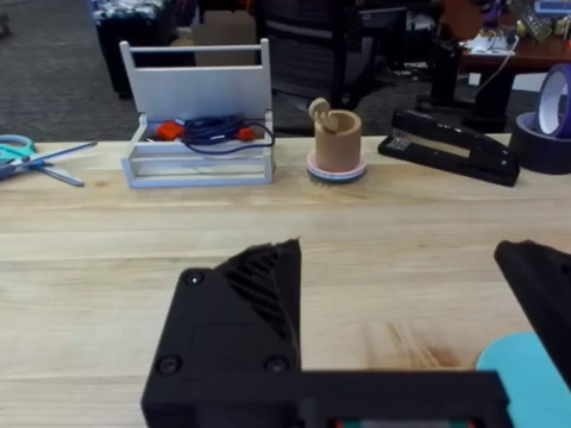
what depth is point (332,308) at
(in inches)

15.2 in

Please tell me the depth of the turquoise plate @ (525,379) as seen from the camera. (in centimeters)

31.6 cm

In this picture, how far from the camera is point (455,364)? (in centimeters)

33.4 cm

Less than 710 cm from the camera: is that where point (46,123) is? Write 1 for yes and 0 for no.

1

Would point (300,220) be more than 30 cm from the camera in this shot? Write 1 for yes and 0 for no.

1

